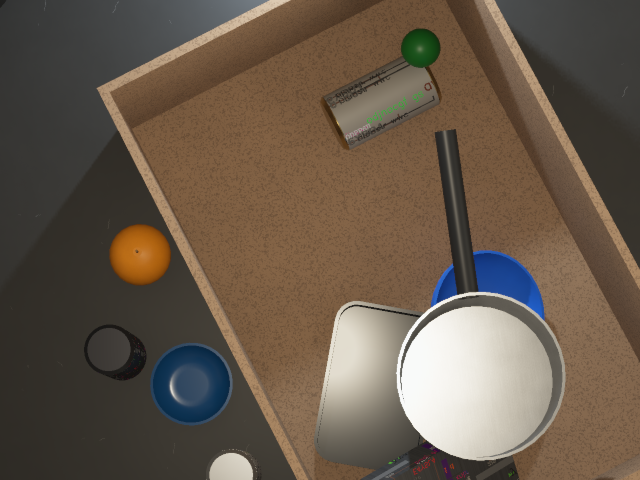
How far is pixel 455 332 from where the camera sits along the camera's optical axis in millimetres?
2088

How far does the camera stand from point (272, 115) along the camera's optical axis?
221.7 cm

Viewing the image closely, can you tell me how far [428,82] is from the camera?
215.5cm

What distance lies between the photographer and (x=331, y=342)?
7.080ft

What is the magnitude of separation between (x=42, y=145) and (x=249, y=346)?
0.325 metres

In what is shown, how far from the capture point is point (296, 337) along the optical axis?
86.17 inches

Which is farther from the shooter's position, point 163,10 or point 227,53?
point 163,10

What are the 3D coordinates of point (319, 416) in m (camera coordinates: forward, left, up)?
(2.149, 0.001, -0.192)

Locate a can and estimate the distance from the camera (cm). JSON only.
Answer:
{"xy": [115, 352], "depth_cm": 205.8}

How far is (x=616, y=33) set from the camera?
2.227m

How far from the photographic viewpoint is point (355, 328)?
2.186 meters

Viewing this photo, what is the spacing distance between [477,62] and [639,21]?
0.189m

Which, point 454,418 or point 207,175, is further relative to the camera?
point 207,175

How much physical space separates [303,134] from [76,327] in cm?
33.2

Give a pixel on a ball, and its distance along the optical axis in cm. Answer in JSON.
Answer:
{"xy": [420, 48], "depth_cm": 212.1}

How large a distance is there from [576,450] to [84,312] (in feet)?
1.853

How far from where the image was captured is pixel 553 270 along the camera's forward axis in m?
2.194

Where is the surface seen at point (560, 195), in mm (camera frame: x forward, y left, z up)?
(2141, -261, 48)
